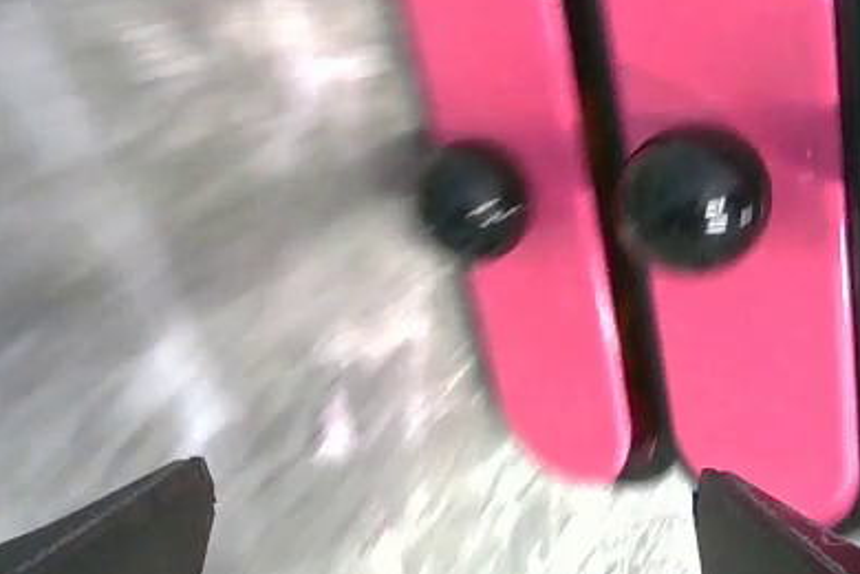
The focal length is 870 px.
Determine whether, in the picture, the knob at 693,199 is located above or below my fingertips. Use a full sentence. In the picture, the knob at 693,199 is above the fingertips.
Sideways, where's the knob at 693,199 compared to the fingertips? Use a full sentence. To line the gripper up with the knob at 693,199, it needs to move 5 centimetres right.
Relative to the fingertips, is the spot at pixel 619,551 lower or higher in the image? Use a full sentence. In the image, the spot at pixel 619,551 appears lower than the fingertips.
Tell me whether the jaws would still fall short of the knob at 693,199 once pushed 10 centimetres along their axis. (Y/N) N
